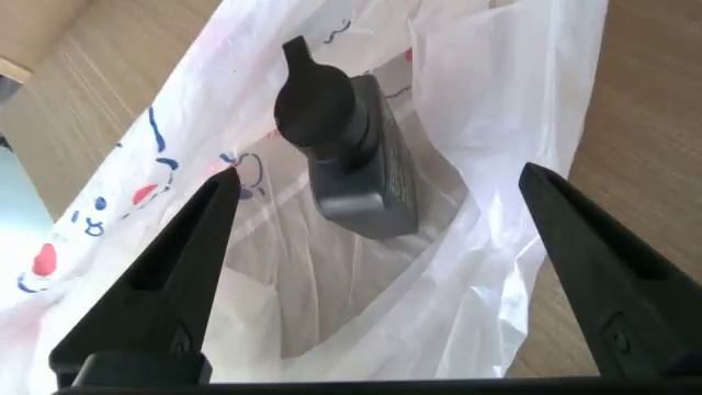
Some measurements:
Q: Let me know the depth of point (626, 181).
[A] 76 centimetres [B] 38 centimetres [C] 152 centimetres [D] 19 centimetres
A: [D]
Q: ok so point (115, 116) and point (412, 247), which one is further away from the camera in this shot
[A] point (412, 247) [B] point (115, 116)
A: [B]
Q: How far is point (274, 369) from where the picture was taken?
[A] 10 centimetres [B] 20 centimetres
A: [B]
